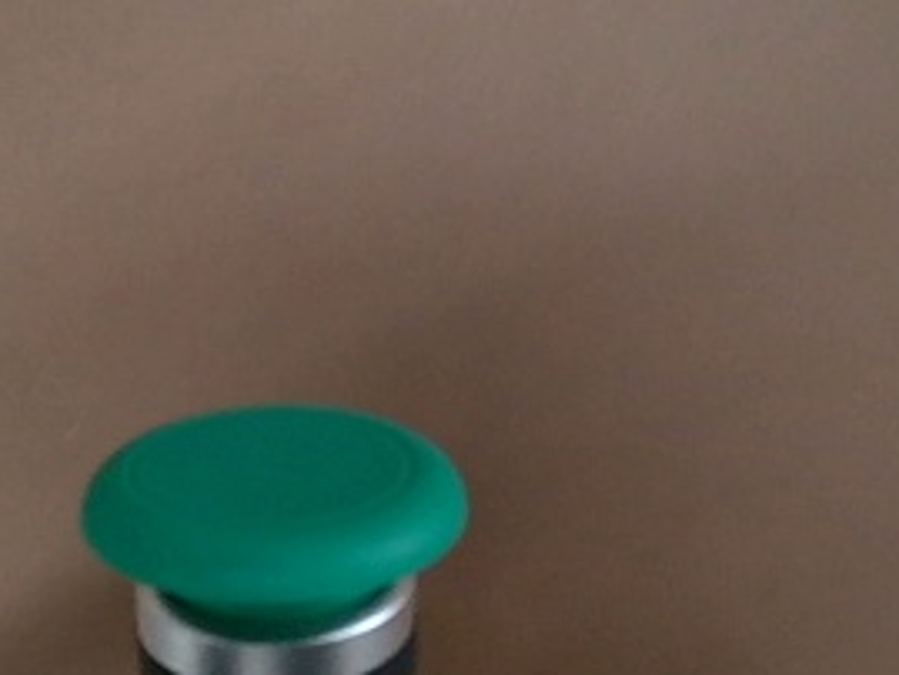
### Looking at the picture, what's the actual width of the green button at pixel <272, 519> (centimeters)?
4.0 cm

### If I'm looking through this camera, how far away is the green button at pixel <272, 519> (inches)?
5.3 in

